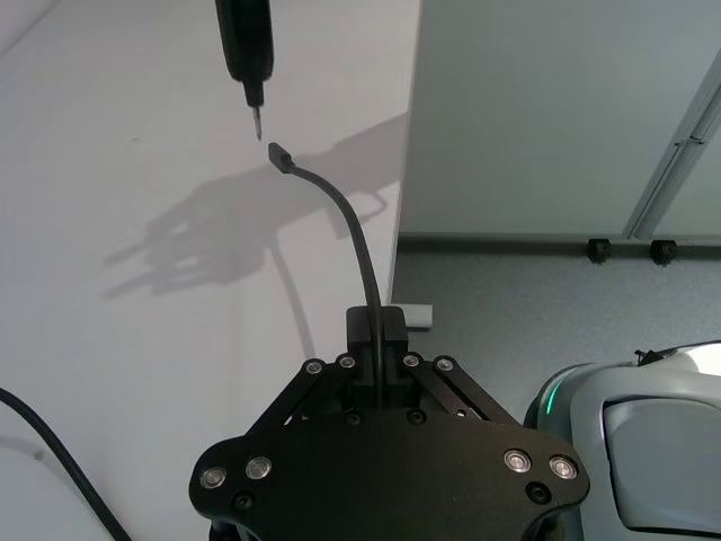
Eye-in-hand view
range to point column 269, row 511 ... 0.10 m
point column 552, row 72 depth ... 0.79 m
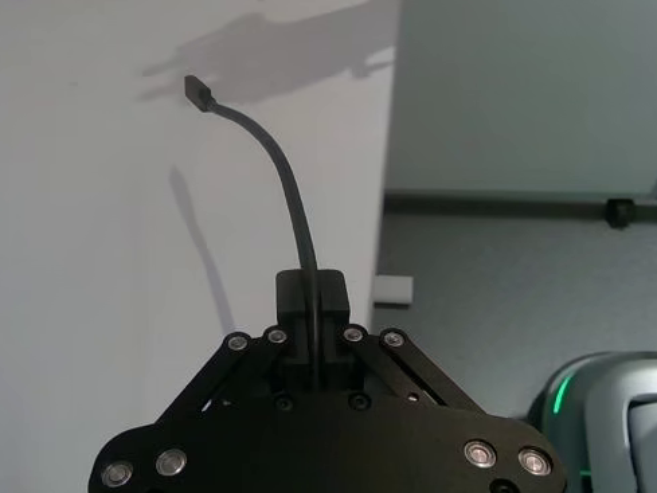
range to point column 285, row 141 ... 0.36 m
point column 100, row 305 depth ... 0.32 m
